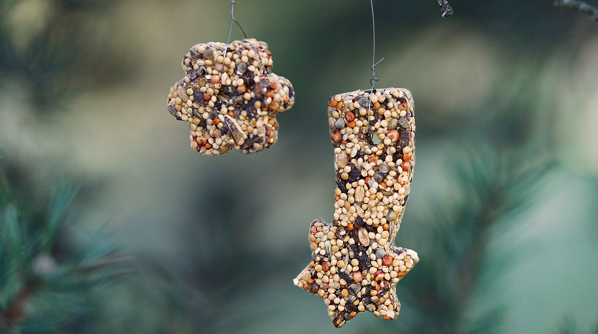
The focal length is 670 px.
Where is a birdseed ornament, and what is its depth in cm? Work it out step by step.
Position in the image: (365, 206)
Opposite edges: (349, 319), (379, 89)
Size in the image = √((379 - 349)² + (319 - 89)²) = 232 px
Physical size ≈ 8.4 cm
Distance = focal length × physical size / size in the image = 670 × 8.4 / 232 = 24.3 cm
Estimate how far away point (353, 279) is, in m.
0.247
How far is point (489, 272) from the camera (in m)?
0.327
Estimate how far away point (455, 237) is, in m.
0.326
